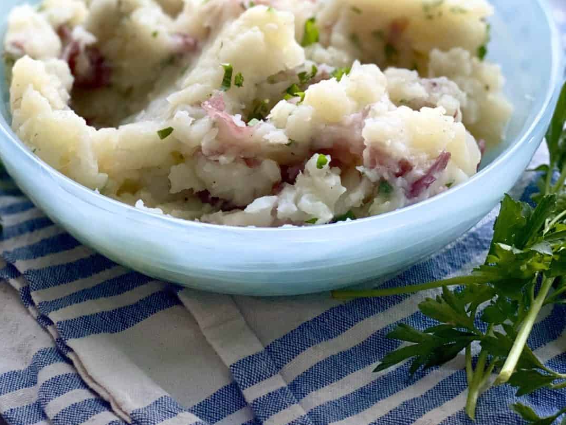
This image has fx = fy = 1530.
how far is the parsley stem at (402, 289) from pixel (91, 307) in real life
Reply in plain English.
Roughly 101 millimetres in a straight line.
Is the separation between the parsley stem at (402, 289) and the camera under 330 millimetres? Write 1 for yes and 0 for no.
0
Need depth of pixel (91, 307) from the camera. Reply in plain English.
The camera is 495 millimetres from pixel (91, 307).
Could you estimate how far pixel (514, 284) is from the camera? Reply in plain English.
Looks like 465 millimetres.
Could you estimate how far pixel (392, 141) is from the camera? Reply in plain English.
Looks like 474 millimetres.
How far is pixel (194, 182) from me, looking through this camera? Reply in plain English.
That's 486 millimetres.
